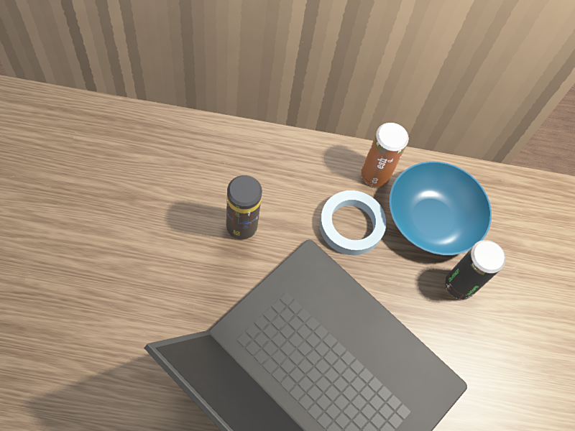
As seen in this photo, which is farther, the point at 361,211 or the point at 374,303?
the point at 361,211

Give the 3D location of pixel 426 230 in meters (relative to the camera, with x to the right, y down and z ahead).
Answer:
(0.240, 0.025, 1.140)

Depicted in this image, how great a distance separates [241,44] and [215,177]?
0.507 m

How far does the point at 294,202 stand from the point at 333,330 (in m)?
0.235

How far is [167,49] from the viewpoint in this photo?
5.208 feet

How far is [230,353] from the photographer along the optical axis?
1.008 m

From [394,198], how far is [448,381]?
31.3cm

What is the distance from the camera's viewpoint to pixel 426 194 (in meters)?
1.169

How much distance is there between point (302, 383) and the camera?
99.8 cm

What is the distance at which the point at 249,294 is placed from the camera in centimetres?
105.2

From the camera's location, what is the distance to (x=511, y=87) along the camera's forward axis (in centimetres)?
153.3

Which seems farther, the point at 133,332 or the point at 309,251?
the point at 309,251

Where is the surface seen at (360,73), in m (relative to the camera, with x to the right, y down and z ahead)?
(0.173, -0.337, 1.565)

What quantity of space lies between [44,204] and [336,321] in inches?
20.39

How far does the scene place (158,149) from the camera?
1163 millimetres

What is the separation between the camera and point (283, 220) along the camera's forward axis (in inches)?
44.34

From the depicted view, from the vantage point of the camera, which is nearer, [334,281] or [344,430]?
[344,430]

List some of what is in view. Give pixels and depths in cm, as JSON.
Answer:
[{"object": "can", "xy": [384, 154], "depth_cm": 107.0}]
